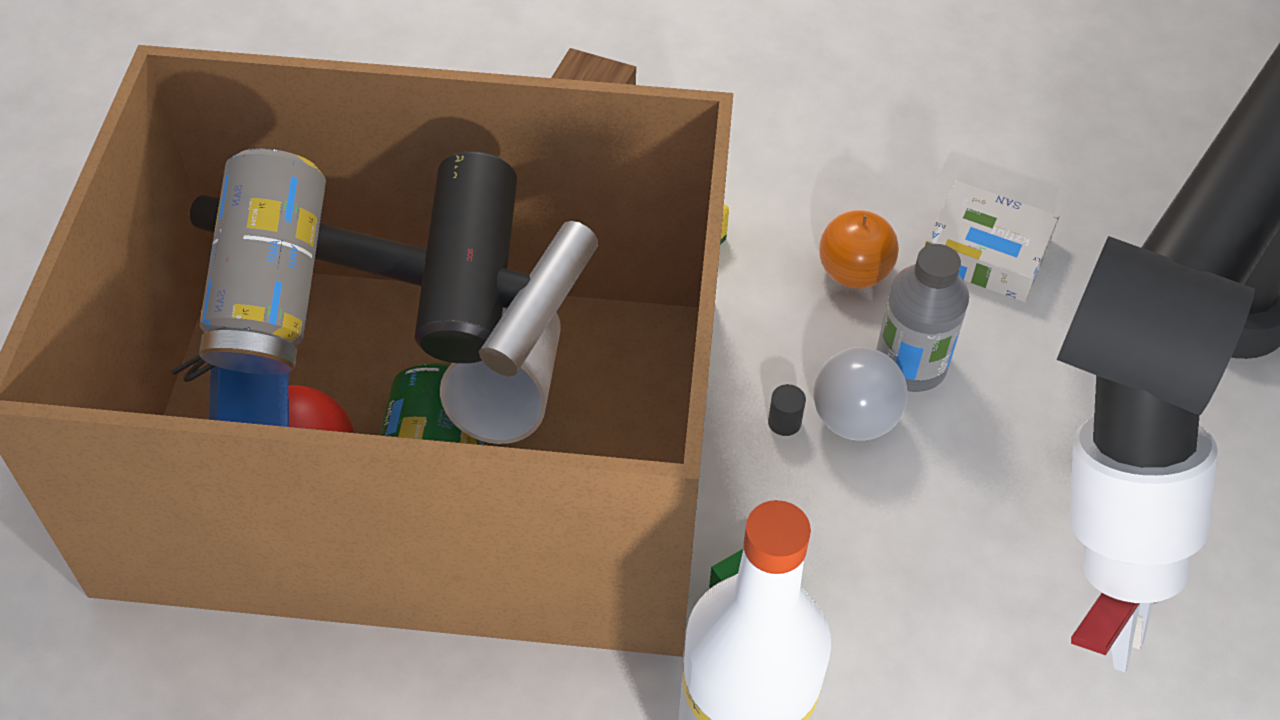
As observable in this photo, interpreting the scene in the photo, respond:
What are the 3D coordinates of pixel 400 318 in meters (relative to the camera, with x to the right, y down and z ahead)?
(-0.183, -0.032, 1.129)

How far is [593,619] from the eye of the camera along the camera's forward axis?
3.080 ft

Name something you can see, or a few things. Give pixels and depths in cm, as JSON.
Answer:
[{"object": "jar", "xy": [261, 262], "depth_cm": 89.3}, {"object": "bottle", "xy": [925, 317], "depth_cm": 103.2}]

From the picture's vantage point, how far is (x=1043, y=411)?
1.090 metres

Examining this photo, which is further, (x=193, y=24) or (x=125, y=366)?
(x=193, y=24)

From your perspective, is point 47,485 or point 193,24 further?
point 193,24

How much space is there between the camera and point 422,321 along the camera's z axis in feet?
3.003

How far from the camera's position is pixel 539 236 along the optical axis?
109.2 cm

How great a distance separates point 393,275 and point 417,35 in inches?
16.83

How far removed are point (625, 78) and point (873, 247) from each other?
27.1cm

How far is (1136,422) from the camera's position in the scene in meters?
0.757

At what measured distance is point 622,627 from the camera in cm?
94.4

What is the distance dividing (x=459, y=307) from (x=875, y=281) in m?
0.368

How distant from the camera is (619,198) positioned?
1050 millimetres

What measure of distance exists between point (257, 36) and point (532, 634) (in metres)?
0.649

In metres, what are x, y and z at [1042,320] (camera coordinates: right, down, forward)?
(0.311, -0.031, 1.141)

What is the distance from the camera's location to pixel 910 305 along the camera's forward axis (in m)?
1.034

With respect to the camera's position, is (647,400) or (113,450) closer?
(113,450)
